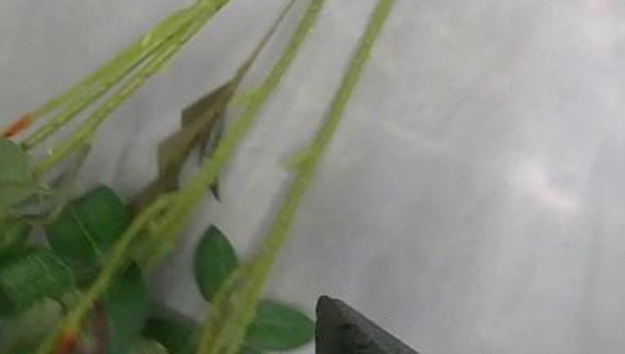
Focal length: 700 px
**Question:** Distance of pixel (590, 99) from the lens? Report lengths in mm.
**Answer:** 318 mm

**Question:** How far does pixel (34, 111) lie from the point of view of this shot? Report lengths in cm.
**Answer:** 29.0 cm

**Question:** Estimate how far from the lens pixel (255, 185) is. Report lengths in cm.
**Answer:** 29.9 cm

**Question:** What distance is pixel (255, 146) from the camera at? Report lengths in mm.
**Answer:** 302 mm

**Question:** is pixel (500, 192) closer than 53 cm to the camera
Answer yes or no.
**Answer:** Yes

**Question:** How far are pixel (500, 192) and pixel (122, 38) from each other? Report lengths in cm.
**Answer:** 17.4 cm

